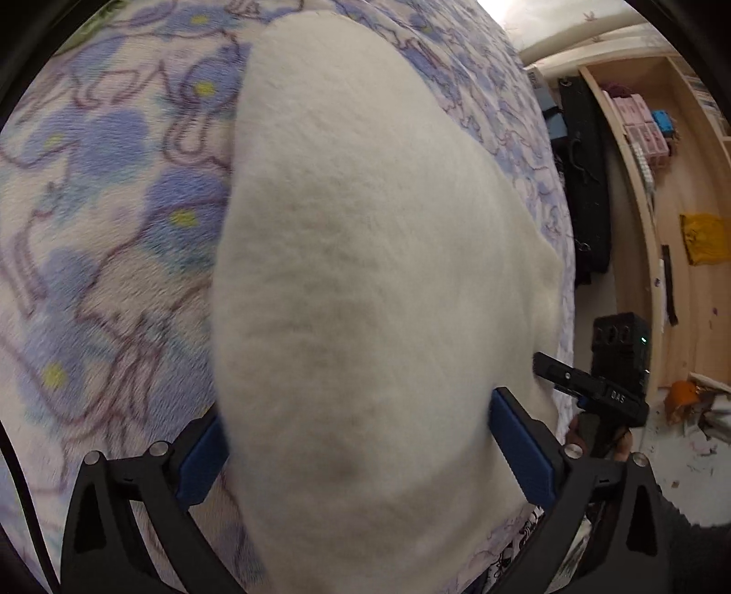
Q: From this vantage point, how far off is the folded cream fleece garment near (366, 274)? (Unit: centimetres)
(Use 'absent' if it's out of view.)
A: 6.6 cm
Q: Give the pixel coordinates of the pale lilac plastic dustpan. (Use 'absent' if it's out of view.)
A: absent
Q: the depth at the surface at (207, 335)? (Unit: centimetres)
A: 10.7 cm
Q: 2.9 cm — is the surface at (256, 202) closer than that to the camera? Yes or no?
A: No
